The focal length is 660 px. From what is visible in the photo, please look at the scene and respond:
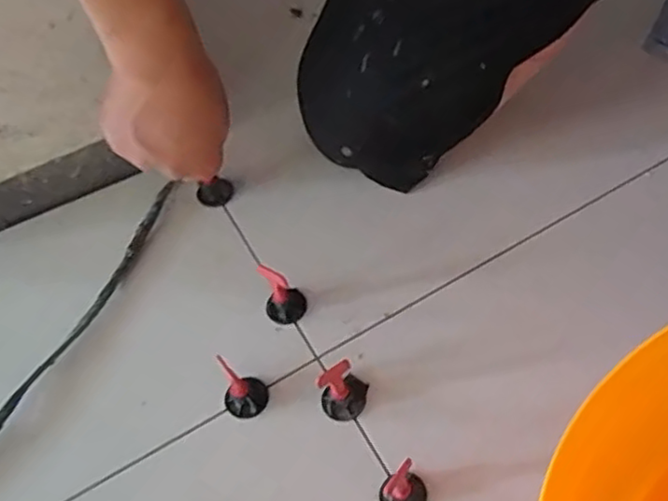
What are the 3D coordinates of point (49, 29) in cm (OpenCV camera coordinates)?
(-19.4, -15.3, 50.2)

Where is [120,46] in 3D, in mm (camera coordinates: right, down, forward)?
(-124, -121, 423)

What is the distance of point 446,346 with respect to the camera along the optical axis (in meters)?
0.481

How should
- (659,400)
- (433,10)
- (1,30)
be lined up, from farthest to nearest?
1. (1,30)
2. (433,10)
3. (659,400)

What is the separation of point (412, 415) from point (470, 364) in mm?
57

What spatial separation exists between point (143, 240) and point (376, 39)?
25.5 cm

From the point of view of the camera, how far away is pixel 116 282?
0.548m

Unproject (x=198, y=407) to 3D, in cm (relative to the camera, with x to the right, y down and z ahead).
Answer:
(-9.5, 11.4, 48.4)

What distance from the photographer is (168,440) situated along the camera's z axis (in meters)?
0.474

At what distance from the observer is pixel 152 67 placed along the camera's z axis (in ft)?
1.452

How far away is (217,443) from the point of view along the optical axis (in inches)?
18.50

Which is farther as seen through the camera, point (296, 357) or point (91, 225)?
point (91, 225)

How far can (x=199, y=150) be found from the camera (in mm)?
499

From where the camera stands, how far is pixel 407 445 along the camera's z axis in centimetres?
44.6

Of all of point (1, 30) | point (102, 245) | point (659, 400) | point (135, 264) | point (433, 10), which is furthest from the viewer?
point (102, 245)

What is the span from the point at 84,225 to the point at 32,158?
6.9 centimetres

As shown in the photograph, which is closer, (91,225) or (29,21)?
(29,21)

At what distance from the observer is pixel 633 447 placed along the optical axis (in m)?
0.262

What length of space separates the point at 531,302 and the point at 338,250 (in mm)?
162

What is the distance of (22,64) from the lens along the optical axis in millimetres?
516

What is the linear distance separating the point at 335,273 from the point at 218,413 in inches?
5.51

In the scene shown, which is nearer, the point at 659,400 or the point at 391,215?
the point at 659,400

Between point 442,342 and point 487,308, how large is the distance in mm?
45
